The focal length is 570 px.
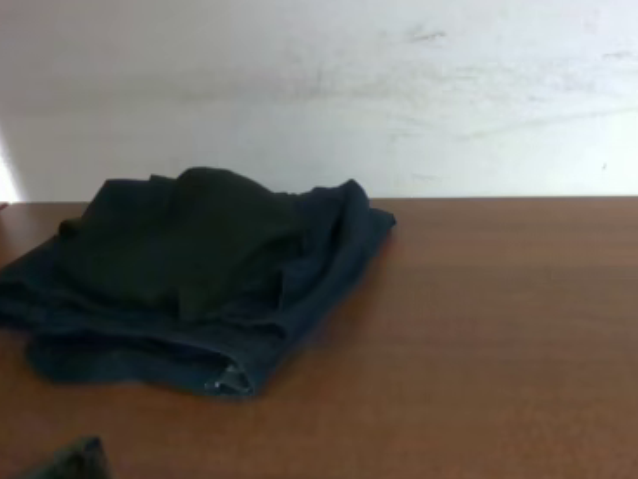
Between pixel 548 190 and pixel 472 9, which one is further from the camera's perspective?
pixel 548 190

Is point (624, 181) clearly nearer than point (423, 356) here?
No

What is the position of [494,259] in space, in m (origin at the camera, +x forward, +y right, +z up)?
(0.485, 0.156, -0.018)

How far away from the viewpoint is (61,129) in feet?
2.257

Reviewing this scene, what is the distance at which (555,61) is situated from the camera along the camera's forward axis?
53.0 cm

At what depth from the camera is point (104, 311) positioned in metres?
0.417

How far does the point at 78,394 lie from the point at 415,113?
40.0cm

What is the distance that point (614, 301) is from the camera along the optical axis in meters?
0.407

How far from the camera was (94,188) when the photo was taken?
71.5cm

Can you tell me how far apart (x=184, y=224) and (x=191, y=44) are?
222 millimetres

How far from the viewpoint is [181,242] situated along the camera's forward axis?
0.466m

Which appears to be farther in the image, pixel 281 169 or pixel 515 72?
pixel 281 169

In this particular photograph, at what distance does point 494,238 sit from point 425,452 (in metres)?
0.266

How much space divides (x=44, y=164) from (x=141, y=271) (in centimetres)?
35.7

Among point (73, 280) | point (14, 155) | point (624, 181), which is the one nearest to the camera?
point (73, 280)

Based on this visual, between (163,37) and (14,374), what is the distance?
1.189 ft

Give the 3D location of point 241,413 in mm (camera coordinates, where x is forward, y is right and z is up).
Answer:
(354, -47, -109)

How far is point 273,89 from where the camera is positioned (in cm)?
60.9

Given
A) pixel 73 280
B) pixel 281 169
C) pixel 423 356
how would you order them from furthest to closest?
pixel 281 169 → pixel 73 280 → pixel 423 356

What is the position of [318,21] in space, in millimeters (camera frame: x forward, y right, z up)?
(568, 1, 214)

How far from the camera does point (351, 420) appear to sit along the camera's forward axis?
33.6 cm

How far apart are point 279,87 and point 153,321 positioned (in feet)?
1.016

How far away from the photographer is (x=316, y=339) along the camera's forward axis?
41.3 centimetres
